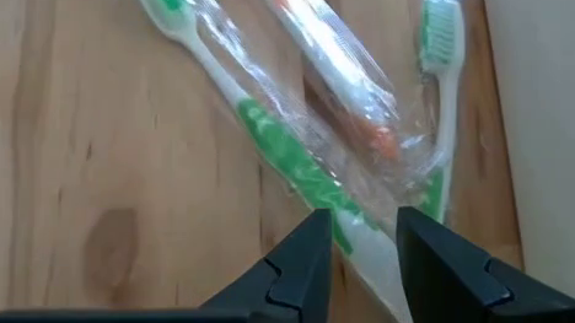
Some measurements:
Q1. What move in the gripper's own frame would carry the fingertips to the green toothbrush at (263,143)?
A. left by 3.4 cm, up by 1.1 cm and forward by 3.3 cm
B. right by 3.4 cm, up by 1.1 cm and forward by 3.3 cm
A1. A.

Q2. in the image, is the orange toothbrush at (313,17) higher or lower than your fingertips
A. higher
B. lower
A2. A.

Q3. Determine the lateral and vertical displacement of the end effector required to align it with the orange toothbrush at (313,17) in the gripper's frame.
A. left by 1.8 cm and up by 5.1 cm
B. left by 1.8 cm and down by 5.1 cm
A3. A.

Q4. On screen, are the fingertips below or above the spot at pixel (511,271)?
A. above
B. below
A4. A.

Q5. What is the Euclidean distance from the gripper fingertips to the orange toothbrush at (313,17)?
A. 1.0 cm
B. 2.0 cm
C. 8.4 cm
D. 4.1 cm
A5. C.

